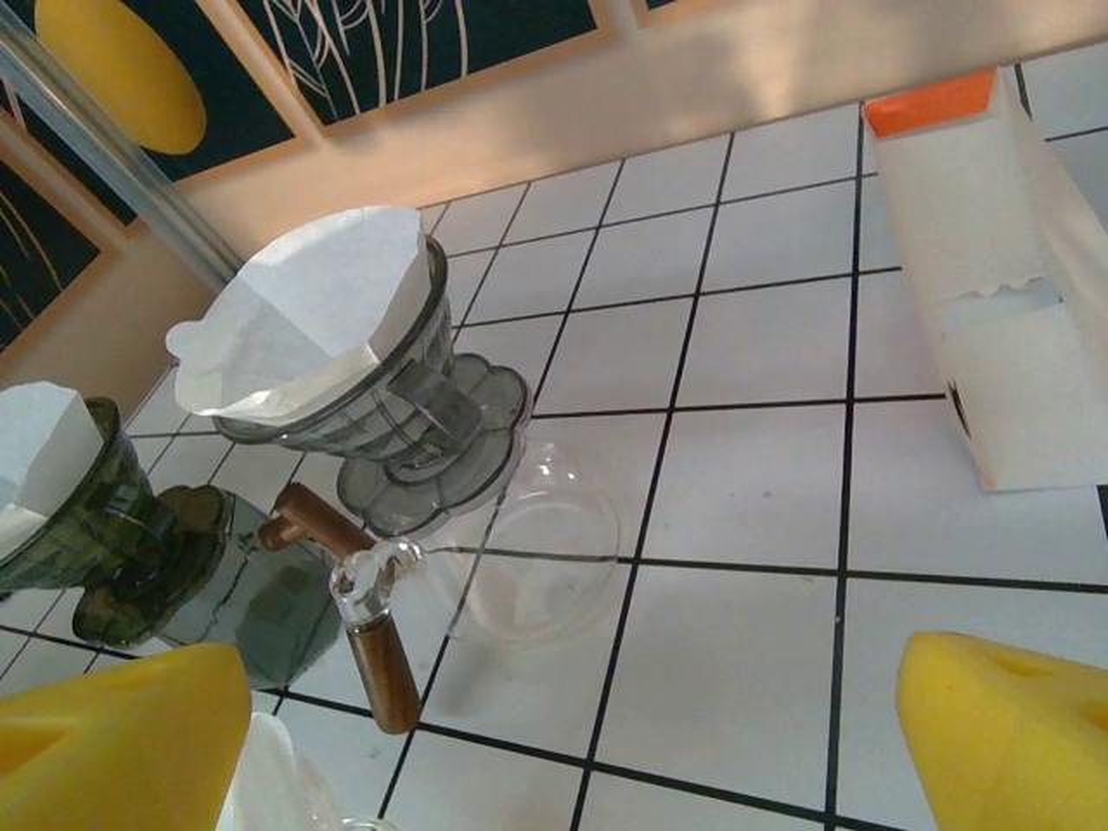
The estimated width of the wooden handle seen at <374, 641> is 2.0 centimetres.
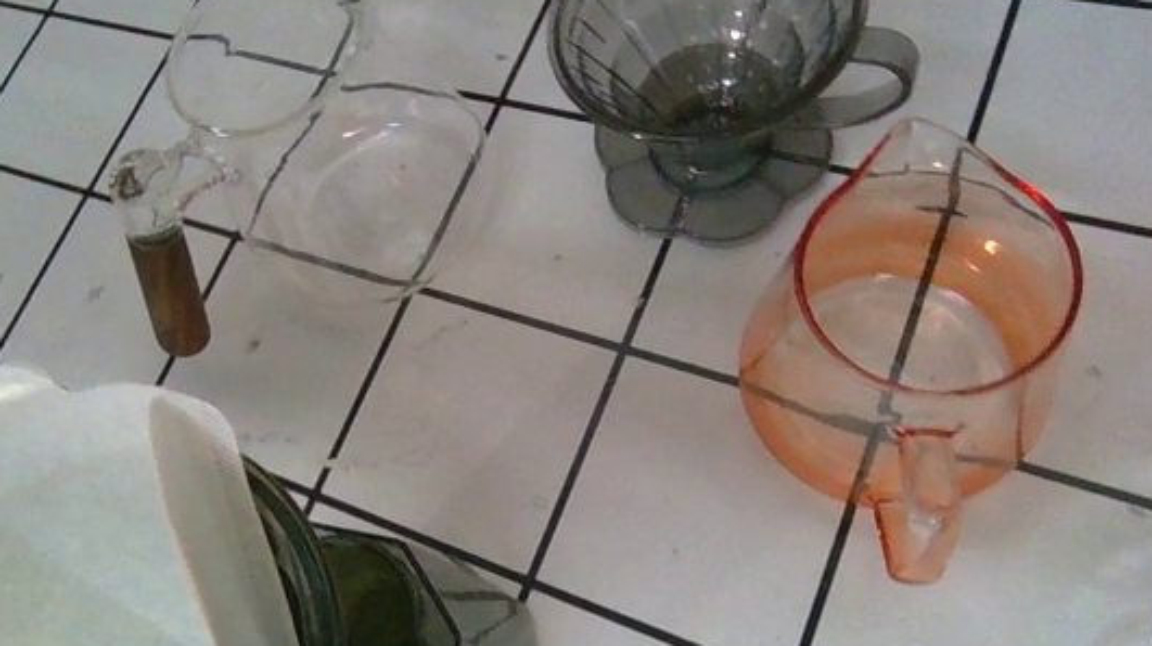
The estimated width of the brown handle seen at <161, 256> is 2.0 centimetres.
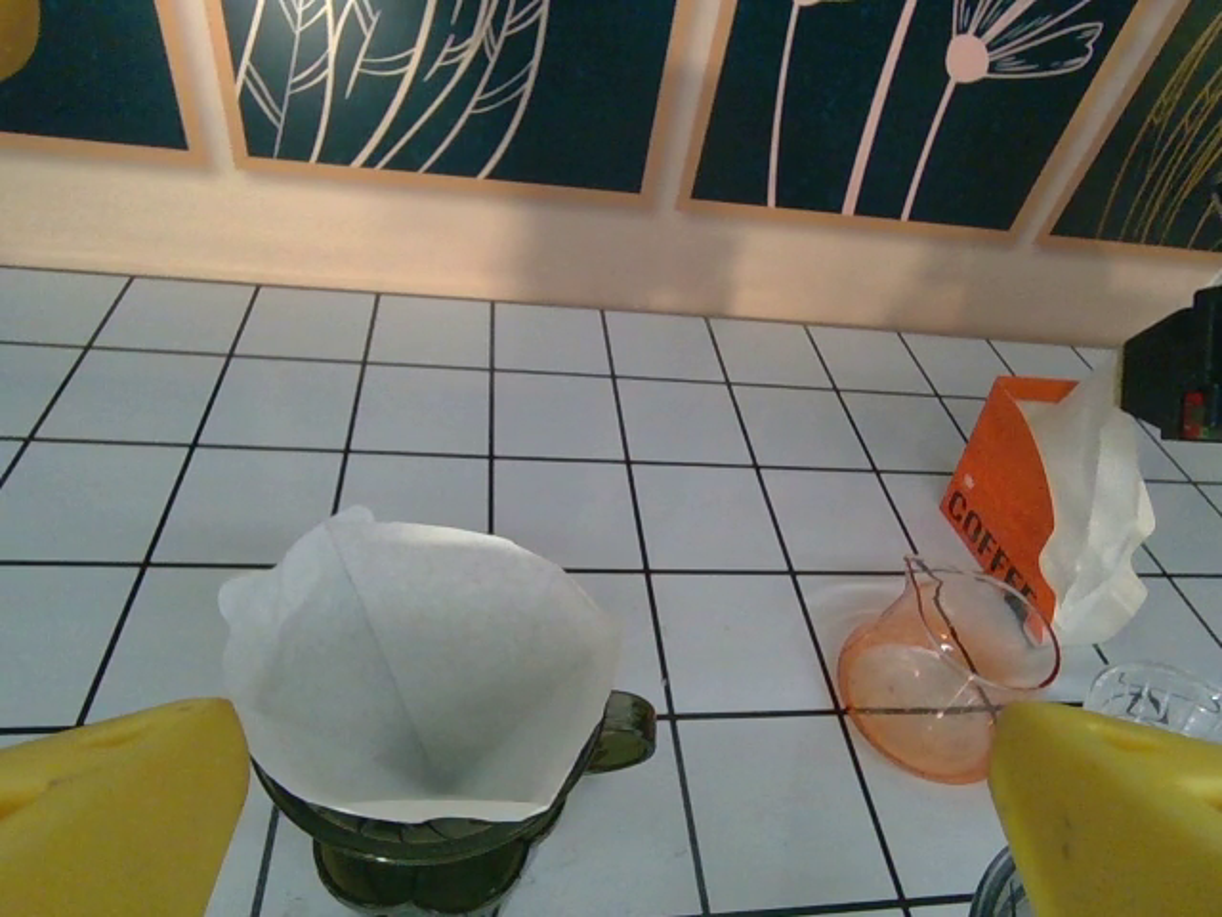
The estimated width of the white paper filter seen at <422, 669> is 10.6 centimetres.
